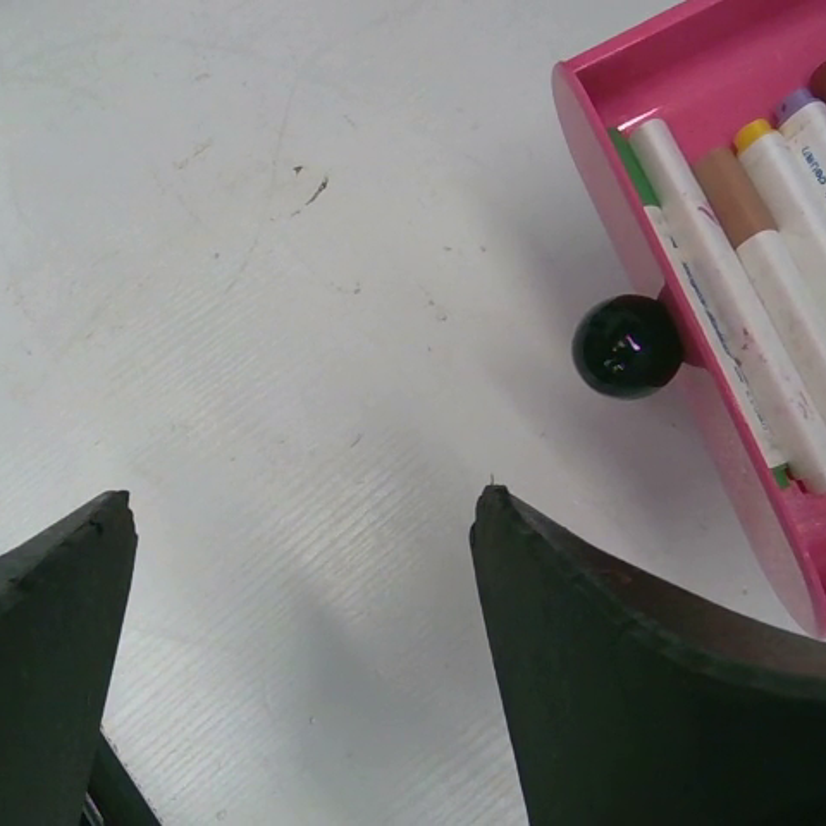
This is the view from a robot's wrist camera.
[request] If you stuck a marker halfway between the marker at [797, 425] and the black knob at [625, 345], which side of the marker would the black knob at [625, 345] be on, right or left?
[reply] Left
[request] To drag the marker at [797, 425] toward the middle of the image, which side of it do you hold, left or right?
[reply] Left
